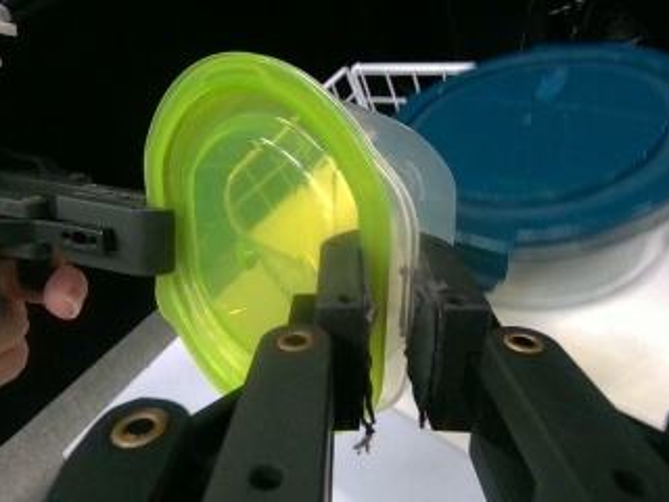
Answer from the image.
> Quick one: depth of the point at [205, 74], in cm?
11.9 centimetres
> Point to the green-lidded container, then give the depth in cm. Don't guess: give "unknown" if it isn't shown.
[251, 210], 13.0 centimetres
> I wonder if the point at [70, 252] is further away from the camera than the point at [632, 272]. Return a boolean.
False
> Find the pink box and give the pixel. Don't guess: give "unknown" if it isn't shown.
unknown
